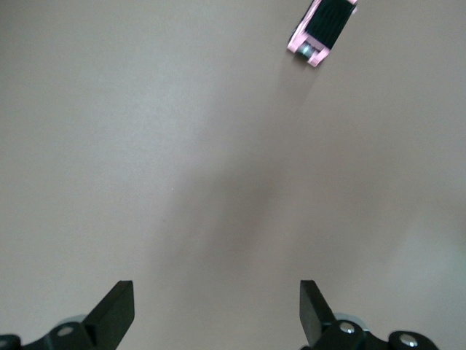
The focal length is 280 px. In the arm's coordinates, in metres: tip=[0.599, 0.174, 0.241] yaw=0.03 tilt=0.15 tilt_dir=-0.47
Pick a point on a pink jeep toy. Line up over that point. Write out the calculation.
Pink jeep toy: pixel (314, 36)
Spot straight below the gripper: (206, 196)
Gap right in the picture ≈ 0.138 m
Gap up in the picture ≈ 0.200 m
Picture right, in the arm's axes = (cos(yaw), sin(yaw)) = (cos(0.03), sin(0.03)) = (1.000, 0.030)
Picture up, in the arm's axes = (-sin(yaw), cos(yaw)) = (-0.030, 1.000)
Move = gap right * picture right + gap up * picture up = 0.138 * (1.000, 0.030) + 0.200 * (-0.030, 1.000) = (0.132, 0.204) m
Goal = tip + move = (0.599, 0.174) + (0.132, 0.204) = (0.731, 0.378) m
Distance to move = sqrt(0.132^2 + 0.204^2) = 0.243 m
Lined up before the move (within 0.02 m)? 0.243 >= 0.02, so no
